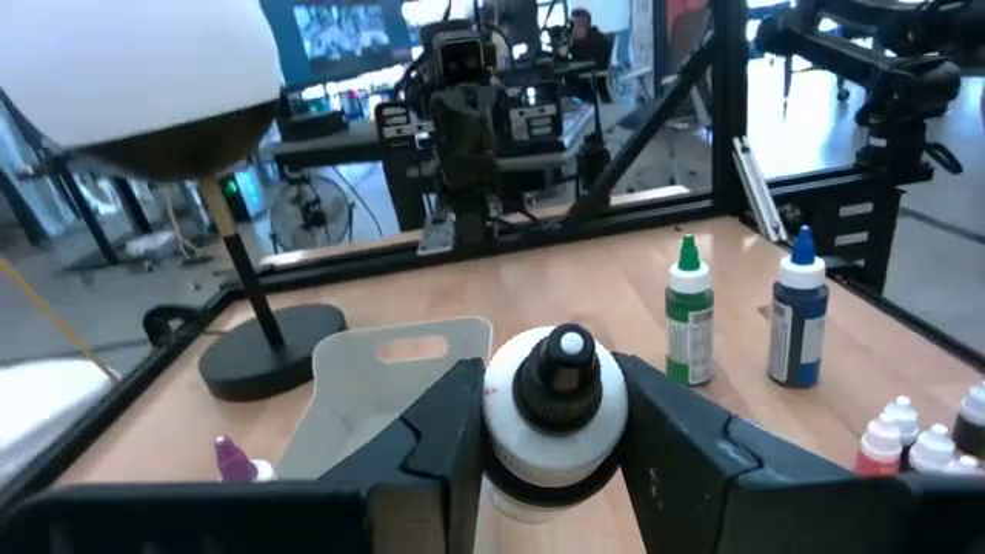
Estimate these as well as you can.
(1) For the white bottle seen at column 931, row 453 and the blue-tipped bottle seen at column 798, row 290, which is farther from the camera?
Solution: the blue-tipped bottle
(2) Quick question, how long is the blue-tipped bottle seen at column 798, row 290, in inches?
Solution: 4.6in
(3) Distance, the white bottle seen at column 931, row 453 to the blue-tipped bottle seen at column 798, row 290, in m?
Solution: 0.118m
